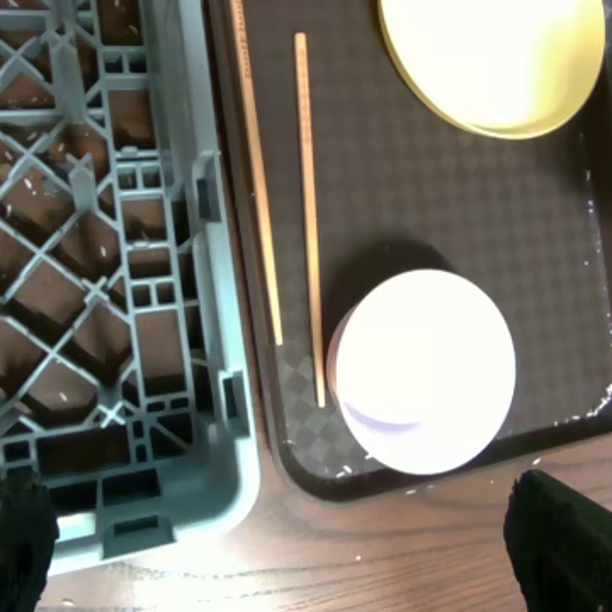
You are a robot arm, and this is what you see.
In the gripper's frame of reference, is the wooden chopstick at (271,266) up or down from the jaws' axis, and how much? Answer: down: 2.2 inches
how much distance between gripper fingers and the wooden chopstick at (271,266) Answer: 10.0 inches
